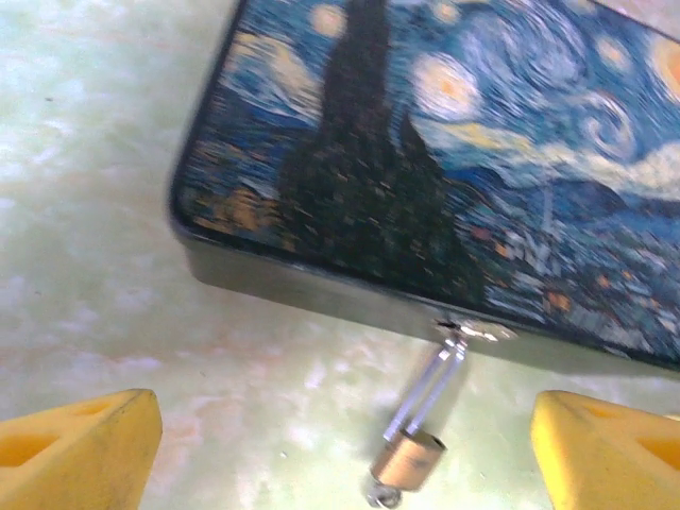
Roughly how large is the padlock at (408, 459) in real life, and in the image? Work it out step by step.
Real size: about 3.0 cm
Opposite edges: (390, 487), (426, 432)
Size in pixels = sqrt((426 - 390)^2 + (487 - 432)^2) = 66 px
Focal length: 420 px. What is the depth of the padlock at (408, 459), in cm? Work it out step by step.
Distance = focal length * real size / size in pixels = 420 * 3.0 / 66 = 19.1 cm
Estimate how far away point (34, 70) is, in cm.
20.9
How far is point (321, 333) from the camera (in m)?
0.217
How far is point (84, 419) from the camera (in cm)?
7.5
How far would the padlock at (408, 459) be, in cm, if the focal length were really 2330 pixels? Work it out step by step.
Distance = focal length * real size / size in pixels = 2330 * 3.0 / 66 = 105.9 cm
